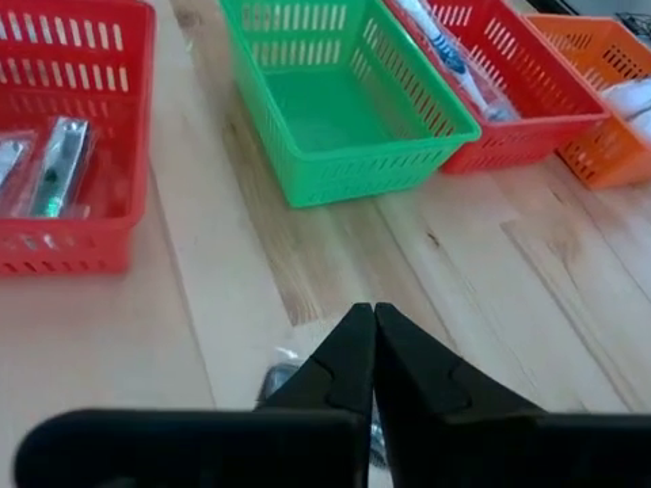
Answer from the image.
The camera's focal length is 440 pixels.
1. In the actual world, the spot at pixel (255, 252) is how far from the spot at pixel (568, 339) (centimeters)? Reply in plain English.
My estimate is 18.1 centimeters.
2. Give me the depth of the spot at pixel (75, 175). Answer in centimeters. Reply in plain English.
I'd say 22.3 centimeters.
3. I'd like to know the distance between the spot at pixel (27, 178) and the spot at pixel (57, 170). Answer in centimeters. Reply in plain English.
1.8 centimeters
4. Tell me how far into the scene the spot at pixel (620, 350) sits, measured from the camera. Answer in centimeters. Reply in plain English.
Estimated at 25.0 centimeters.
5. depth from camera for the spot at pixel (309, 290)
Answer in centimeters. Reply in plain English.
The spot at pixel (309, 290) sits about 22.7 centimeters away.
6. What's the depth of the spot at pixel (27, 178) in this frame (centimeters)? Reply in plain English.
The camera is 22.4 centimeters from the spot at pixel (27, 178).
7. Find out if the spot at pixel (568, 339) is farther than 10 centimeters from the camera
yes
